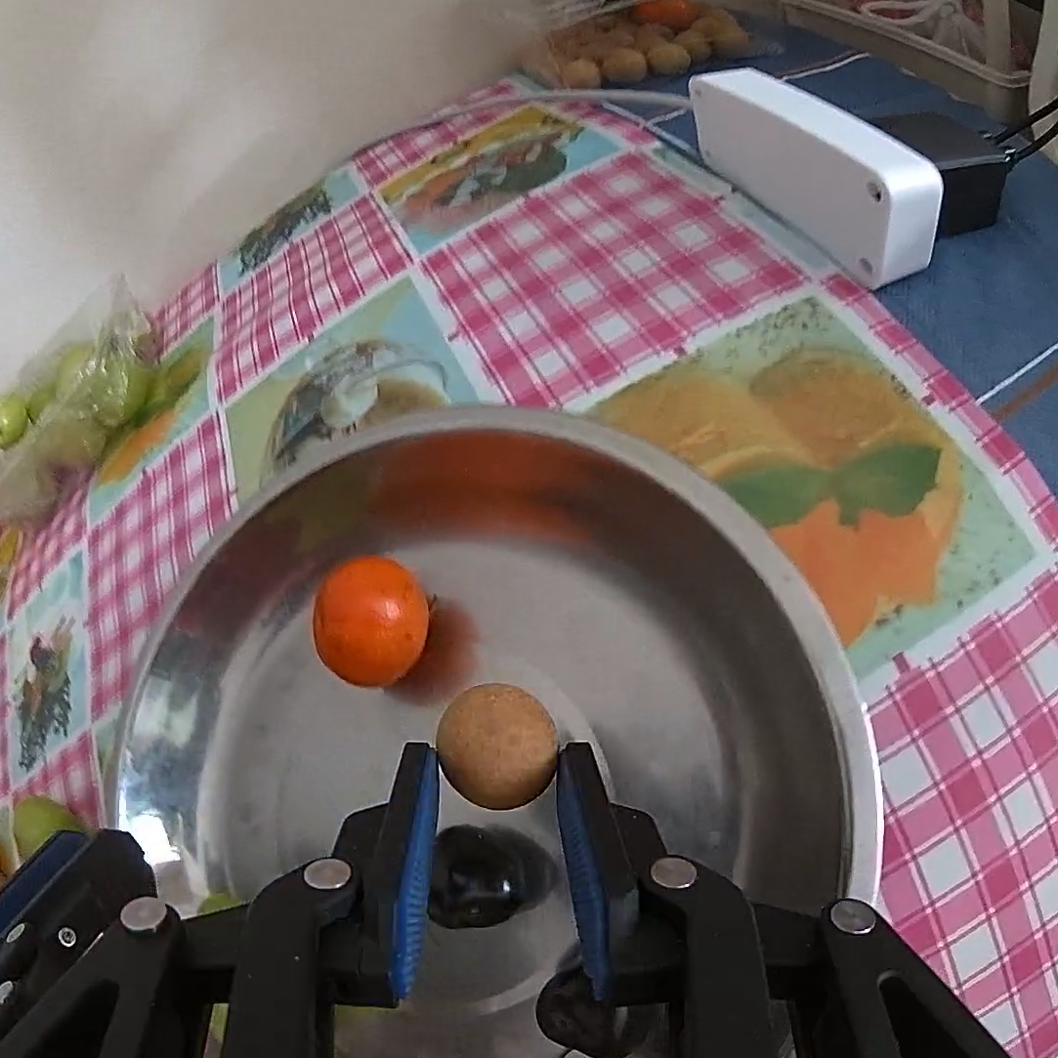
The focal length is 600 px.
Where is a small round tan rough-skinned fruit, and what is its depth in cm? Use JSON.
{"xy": [495, 744], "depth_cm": 11.6}
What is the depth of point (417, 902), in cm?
8.4
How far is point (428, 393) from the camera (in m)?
0.218
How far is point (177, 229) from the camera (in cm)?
33.4
